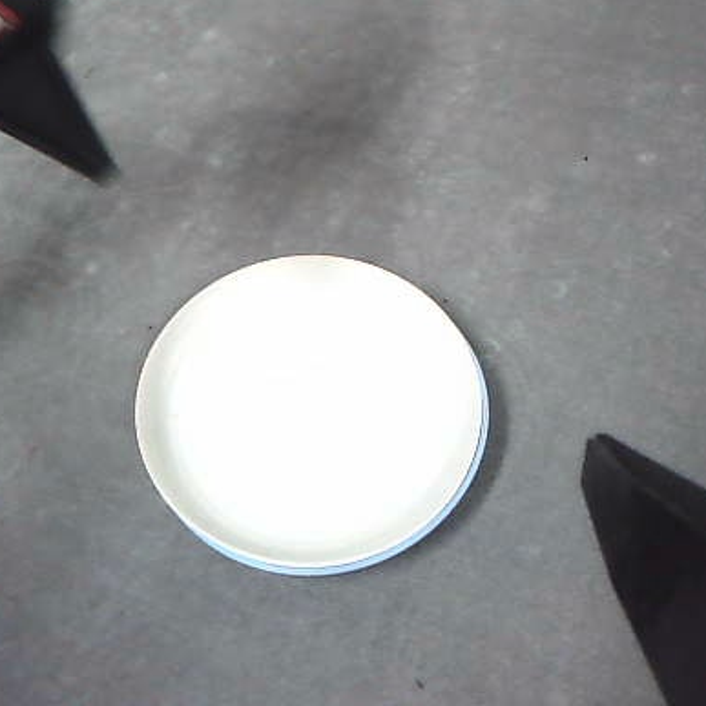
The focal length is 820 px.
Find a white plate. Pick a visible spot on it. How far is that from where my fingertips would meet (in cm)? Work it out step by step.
Where the fingertips would meet: at (287, 463), depth ~ 12.3 cm
White plate: at (312, 405), depth ~ 50.7 cm
Forward = object depth - fingertip depth = 50.7 - 12.3 = 38.4 cm
Right of the fingertips ~ 1.8 cm
Down from the fingertips ~ 5.7 cm
Distance = sqrt(forward**2 + right**2 + down**2) = sqrt(38.4**2 + 1.8**2 + 5.7**2) = 38.9 cm
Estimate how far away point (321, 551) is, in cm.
44.3
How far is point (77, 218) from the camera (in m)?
0.653
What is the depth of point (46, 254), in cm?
63.3
